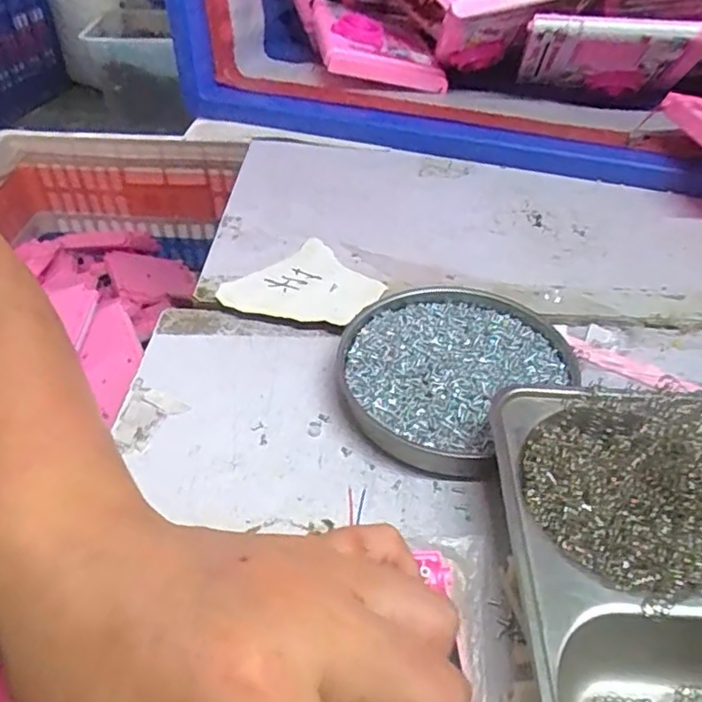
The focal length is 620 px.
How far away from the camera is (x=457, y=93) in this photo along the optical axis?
0.674 metres

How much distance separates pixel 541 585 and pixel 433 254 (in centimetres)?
28.5

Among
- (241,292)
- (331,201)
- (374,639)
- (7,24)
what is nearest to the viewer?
(374,639)

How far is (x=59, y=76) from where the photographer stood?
2420 millimetres

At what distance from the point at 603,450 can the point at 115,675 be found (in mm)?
228

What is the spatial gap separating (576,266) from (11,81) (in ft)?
8.008

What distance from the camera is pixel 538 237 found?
0.496 metres

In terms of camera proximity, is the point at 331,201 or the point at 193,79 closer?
the point at 331,201

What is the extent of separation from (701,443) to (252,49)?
620 mm

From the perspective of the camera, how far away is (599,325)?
0.418m

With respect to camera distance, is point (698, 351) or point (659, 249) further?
point (659, 249)

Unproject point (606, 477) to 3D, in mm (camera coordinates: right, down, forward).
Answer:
(116, 58, 282)

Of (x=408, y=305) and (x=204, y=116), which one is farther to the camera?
(x=204, y=116)

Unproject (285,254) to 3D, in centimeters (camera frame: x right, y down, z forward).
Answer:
(-5.0, -7.3, 47.5)

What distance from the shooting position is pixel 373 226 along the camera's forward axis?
50.0cm

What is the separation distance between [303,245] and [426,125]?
208 mm

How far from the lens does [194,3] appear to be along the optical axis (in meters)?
0.608

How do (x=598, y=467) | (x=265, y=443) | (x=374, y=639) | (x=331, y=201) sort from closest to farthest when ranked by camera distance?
(x=374, y=639) → (x=598, y=467) → (x=265, y=443) → (x=331, y=201)

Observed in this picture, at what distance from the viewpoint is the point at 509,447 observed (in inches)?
11.72

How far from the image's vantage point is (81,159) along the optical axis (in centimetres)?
121.7

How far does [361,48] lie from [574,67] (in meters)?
0.218

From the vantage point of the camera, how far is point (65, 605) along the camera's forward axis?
163 millimetres

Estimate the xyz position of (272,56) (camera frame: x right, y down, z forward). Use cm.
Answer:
(-9.2, -34.5, 73.8)
